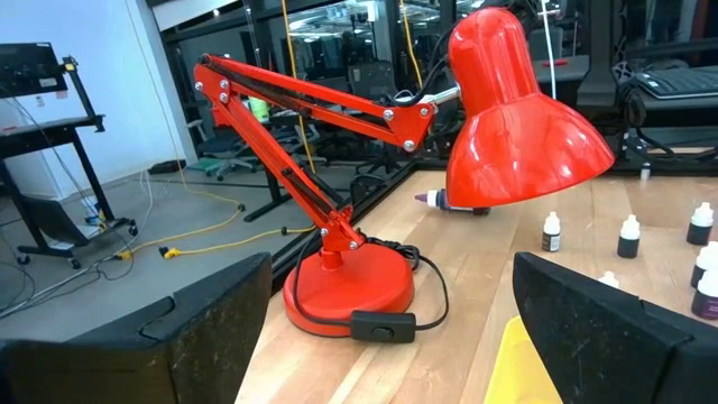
Would it be incorrect to say the bottle at (x=626, y=250) sits farther from the lens than the big red lamp shade at (x=530, y=150)?
no
Was the camera aimed too far right to have the big red lamp shade at (x=530, y=150) centred?
no
Treating the image as a 2D array with row 0 at the bottom, is the bottle at (x=626, y=250) in a lower-numbered row than the big red lamp shade at (x=530, y=150)?
yes
Which fits the blank to make this true, farther from or closer to: 'the bottle at (x=626, y=250) is ___ the camera than the big red lamp shade at (x=530, y=150)'?
farther from
